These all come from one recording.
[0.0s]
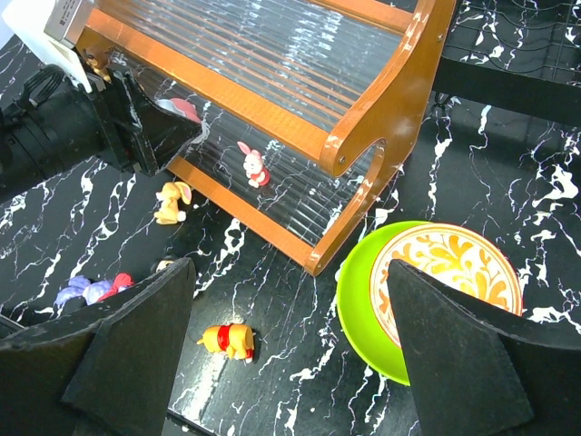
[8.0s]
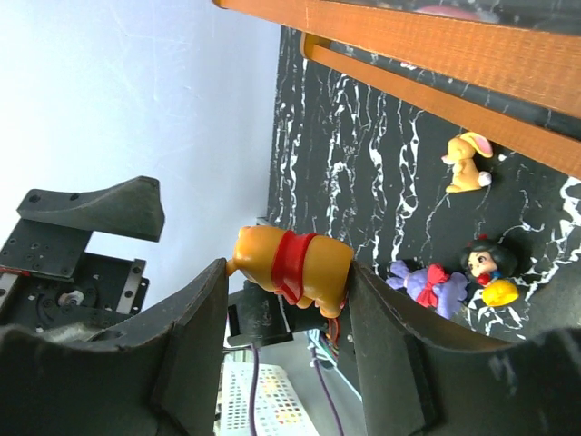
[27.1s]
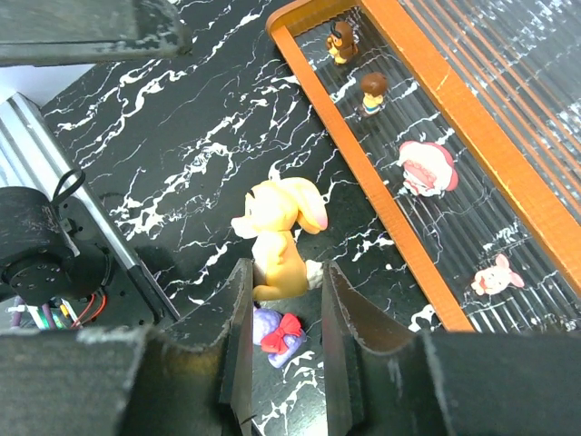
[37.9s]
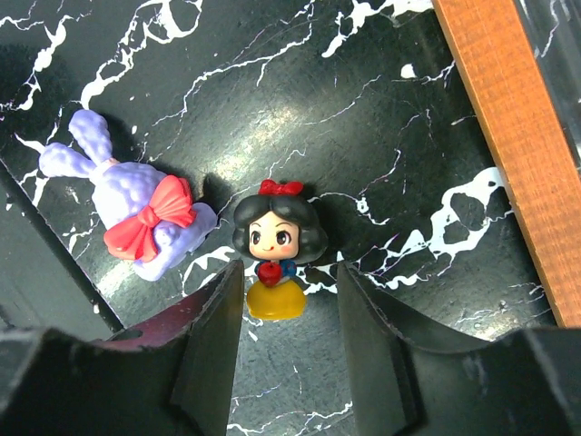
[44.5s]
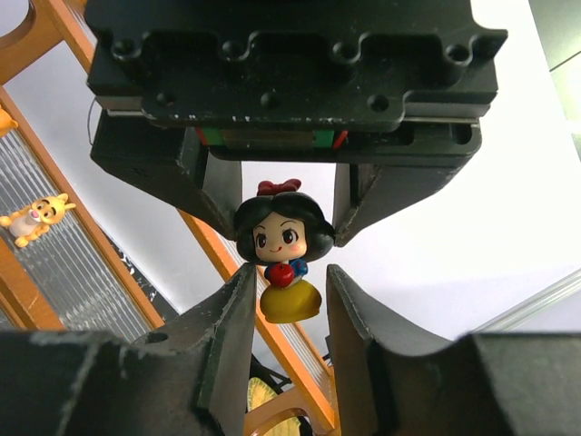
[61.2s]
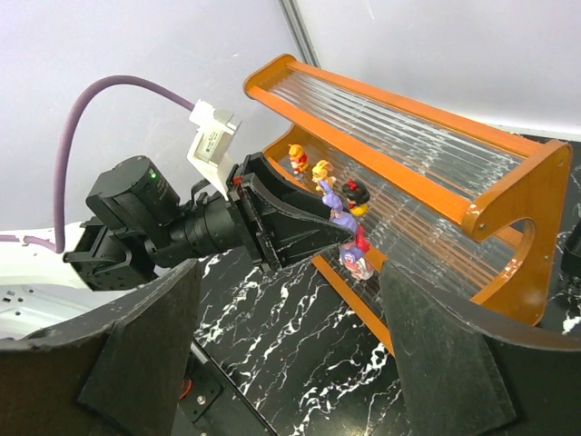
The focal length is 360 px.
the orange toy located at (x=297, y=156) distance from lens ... 0.61m
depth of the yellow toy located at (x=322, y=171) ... 0.54m
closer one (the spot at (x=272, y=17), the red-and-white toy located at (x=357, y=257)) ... the red-and-white toy located at (x=357, y=257)
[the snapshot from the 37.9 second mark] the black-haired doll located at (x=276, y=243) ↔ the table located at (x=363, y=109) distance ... 0.07m
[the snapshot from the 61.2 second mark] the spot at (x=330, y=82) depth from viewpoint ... 0.52m
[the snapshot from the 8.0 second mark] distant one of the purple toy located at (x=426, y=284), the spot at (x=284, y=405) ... the spot at (x=284, y=405)
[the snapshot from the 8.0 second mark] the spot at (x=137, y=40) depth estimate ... 0.59m
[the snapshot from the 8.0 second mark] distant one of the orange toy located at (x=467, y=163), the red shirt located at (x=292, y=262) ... the orange toy
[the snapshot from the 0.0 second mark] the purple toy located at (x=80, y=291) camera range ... 0.37m
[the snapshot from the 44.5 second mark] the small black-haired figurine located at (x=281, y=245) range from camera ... 0.13m
